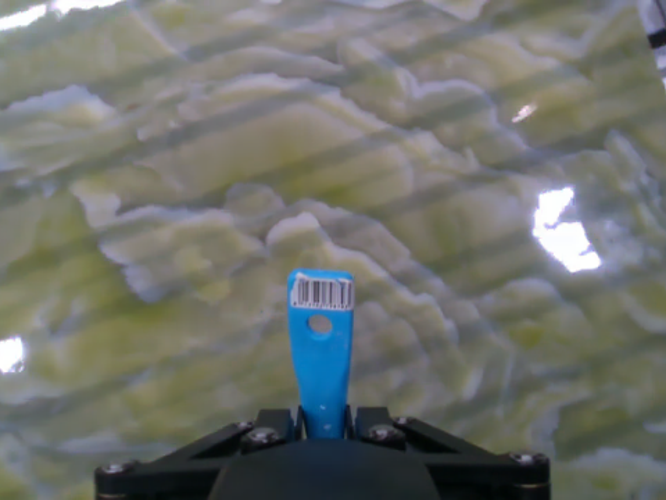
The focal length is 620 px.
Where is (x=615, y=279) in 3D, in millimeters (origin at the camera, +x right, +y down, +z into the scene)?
(161, 17, 357)

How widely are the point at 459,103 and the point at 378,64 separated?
5.2 cm

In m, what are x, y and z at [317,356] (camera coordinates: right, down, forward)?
(-0.004, 0.026, 0.156)

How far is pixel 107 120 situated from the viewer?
14.10 inches

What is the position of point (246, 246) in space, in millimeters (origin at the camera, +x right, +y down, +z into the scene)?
(-50, -2, 359)

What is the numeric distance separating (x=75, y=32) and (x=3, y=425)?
226 millimetres

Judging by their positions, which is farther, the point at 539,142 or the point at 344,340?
the point at 539,142

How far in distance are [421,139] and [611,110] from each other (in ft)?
0.36

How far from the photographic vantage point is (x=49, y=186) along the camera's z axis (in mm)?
358

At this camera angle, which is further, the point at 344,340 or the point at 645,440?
the point at 645,440

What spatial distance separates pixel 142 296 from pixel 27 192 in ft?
0.29

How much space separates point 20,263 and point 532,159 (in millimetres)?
298

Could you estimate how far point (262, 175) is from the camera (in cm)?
35.9

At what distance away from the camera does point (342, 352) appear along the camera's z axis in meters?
0.16

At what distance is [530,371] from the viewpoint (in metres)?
0.36

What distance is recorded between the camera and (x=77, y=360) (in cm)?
35.9

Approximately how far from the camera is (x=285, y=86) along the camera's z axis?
1.175 feet

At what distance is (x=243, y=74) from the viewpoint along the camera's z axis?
35.8cm

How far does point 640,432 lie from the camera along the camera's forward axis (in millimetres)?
357

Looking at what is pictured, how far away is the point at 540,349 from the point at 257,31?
0.795ft
